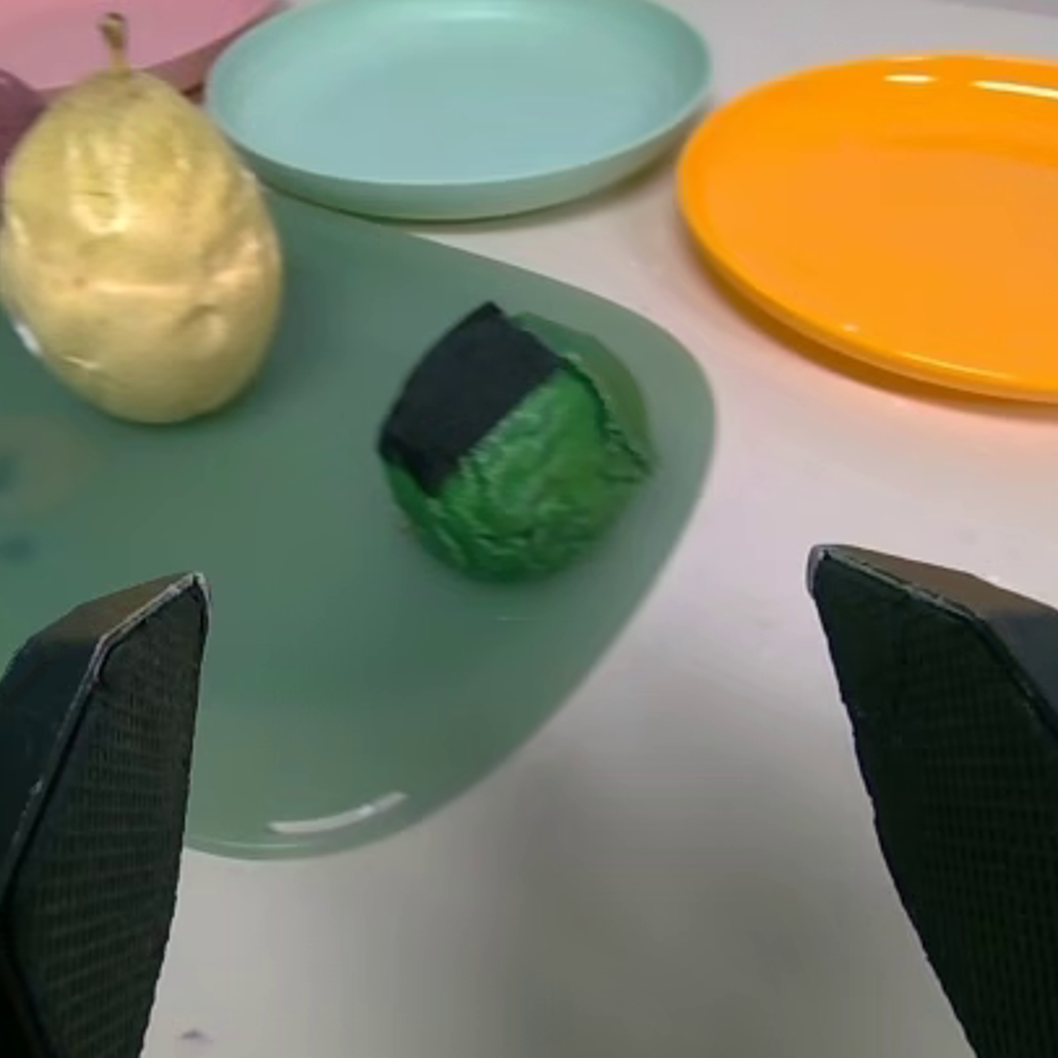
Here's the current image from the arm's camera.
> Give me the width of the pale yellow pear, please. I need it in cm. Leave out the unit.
7.6
